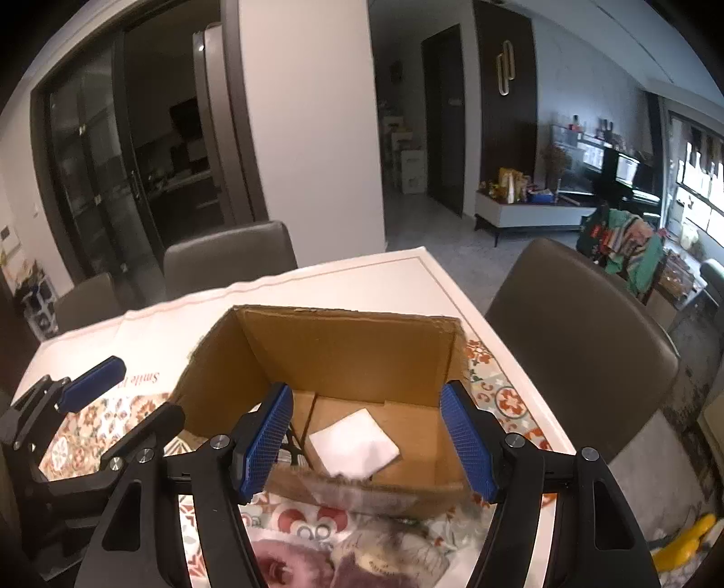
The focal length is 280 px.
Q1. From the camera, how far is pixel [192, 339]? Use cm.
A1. 45.9

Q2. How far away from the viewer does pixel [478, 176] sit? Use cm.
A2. 211.1

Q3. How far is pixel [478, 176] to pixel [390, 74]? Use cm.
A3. 234.5

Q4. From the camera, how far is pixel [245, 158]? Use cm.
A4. 107.7

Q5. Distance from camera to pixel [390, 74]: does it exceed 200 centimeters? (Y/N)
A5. Y

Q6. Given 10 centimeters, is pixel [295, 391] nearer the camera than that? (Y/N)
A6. N

